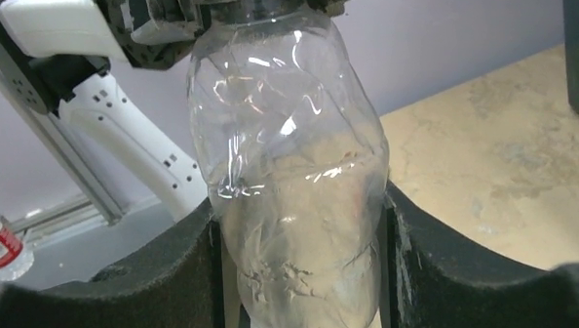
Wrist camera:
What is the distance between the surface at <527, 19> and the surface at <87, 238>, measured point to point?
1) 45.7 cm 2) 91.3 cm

2) 91.3 cm

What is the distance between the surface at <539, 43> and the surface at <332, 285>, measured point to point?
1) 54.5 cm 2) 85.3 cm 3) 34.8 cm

2) 85.3 cm

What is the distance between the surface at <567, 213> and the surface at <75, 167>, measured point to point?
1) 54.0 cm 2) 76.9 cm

2) 76.9 cm

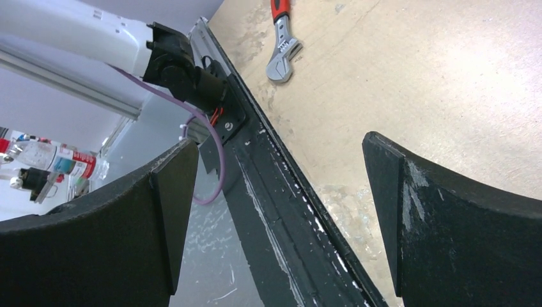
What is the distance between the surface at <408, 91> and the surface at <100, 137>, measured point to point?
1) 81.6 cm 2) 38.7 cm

1) 81.6 cm

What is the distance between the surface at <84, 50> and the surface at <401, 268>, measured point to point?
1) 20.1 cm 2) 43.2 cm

2) 43.2 cm

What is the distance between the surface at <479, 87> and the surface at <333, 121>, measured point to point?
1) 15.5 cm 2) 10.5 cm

1) 15.5 cm

